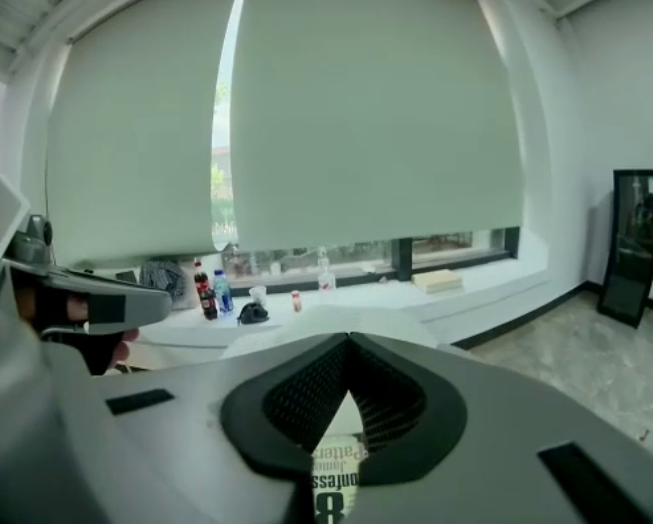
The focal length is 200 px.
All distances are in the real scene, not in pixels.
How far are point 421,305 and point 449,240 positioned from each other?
632 millimetres

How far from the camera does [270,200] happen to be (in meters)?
0.86

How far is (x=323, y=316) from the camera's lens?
0.65 m

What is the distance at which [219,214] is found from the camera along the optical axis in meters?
0.85

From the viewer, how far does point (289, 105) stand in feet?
2.42

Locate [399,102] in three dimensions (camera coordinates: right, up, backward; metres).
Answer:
(0.346, 0.773, -0.749)

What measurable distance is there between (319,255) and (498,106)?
58.86 inches

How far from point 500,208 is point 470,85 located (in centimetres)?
78.7

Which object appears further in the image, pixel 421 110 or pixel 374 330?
pixel 421 110

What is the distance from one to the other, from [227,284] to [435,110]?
1.34m

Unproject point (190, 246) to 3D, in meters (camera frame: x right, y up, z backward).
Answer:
(-0.610, 0.055, -0.813)

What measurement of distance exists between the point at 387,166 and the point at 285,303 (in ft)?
2.68

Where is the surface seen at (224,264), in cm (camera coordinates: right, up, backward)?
(-59.9, -2.6, -113.0)

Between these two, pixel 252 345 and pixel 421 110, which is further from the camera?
pixel 421 110

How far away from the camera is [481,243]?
1210 mm

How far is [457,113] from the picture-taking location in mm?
767

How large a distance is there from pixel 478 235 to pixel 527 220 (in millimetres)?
363

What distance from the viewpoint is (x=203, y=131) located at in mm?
714

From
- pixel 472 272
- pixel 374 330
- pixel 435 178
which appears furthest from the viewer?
pixel 472 272

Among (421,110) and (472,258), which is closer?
(421,110)

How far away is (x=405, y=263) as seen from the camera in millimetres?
1027

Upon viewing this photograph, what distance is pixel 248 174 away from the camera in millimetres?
819

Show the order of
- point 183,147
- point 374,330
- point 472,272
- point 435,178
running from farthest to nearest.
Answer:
point 472,272 > point 435,178 > point 183,147 > point 374,330
